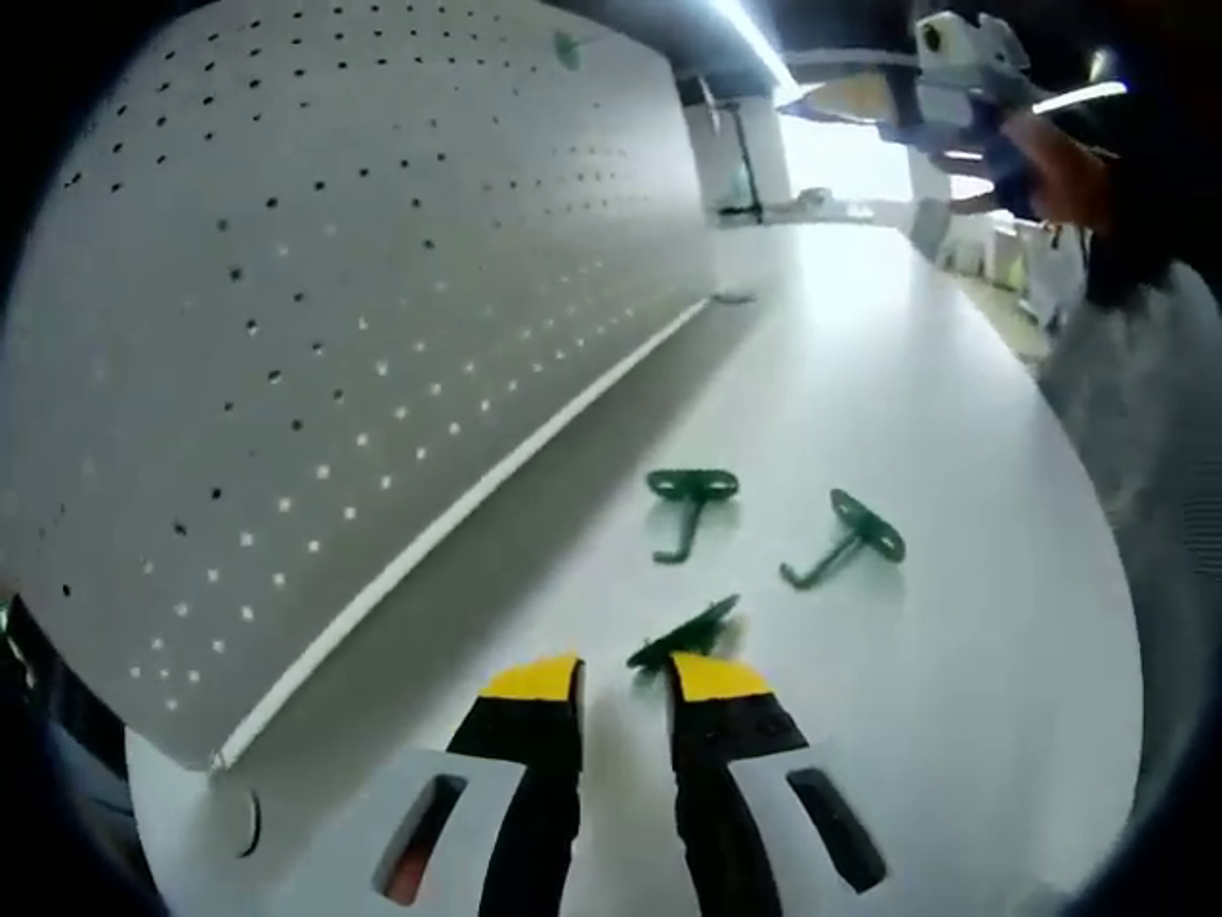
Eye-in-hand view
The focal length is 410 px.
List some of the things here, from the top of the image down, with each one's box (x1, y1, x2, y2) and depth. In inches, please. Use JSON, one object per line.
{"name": "green metal hook", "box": [647, 470, 739, 565], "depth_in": 7.6}
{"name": "green metal hook", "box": [781, 489, 907, 590], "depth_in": 5.6}
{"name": "green metal hook", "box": [626, 594, 739, 672], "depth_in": 5.2}

